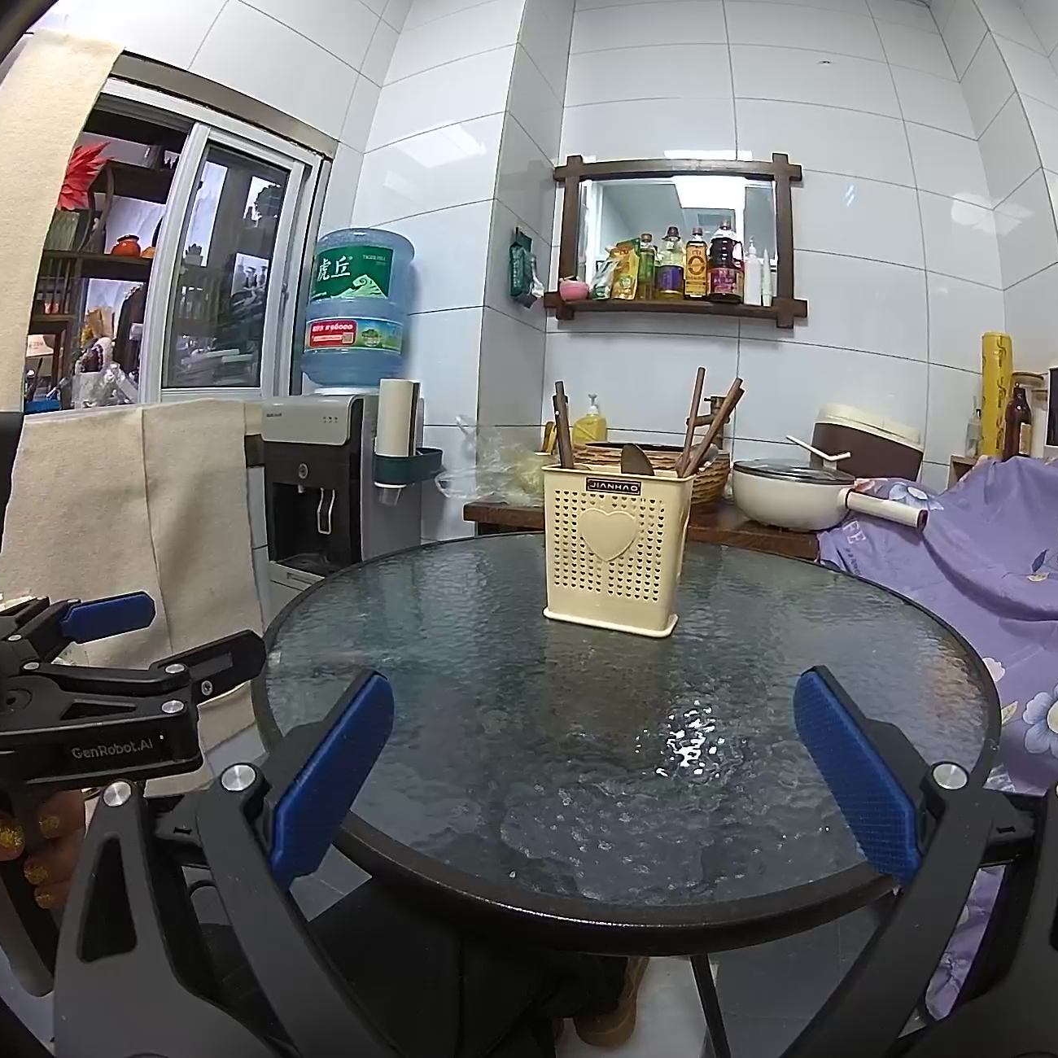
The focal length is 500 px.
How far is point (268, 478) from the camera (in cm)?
105.2
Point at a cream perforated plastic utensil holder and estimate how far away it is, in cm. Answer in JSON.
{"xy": [617, 531], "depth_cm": 47.2}
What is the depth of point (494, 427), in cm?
121.9
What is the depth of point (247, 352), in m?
1.027
